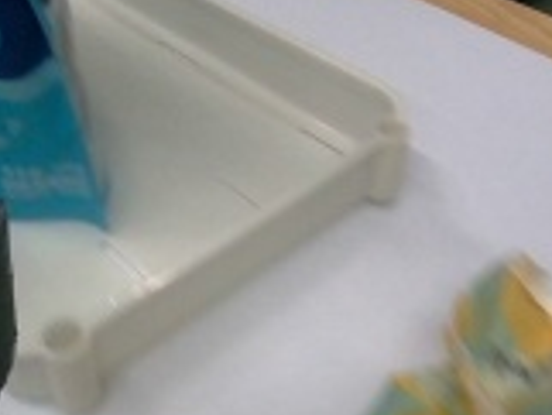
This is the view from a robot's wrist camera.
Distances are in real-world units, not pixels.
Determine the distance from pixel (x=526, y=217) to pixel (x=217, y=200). 5.4 inches.
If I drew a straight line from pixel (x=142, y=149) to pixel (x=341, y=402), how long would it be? 6.5 inches.
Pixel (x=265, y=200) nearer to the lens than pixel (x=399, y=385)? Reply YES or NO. NO.
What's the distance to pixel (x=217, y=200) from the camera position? 13.2 inches.
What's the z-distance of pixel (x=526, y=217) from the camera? 13.3 inches.
